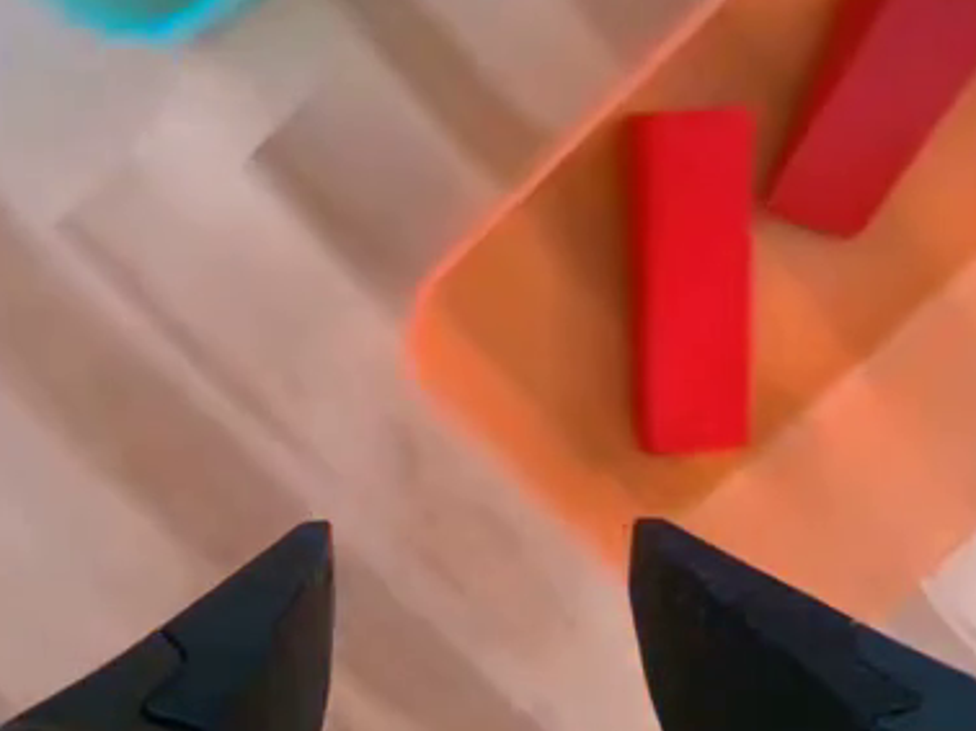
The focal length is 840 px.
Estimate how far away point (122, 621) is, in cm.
25.3
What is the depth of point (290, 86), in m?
0.212
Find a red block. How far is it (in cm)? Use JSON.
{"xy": [925, 14], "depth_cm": 19.6}
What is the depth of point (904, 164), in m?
0.215
